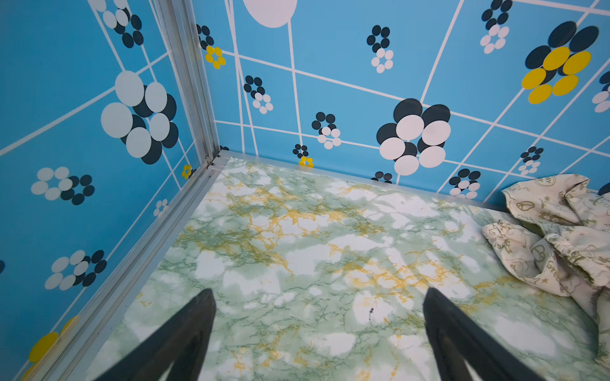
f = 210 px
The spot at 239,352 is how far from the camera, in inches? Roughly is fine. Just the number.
10

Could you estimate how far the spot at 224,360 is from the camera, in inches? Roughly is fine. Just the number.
10

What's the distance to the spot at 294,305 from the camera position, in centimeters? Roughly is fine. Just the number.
30

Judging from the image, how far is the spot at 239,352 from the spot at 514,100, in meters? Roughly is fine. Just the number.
0.58

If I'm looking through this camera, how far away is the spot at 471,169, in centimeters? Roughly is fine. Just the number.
50

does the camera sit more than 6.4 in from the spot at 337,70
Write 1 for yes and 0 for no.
1

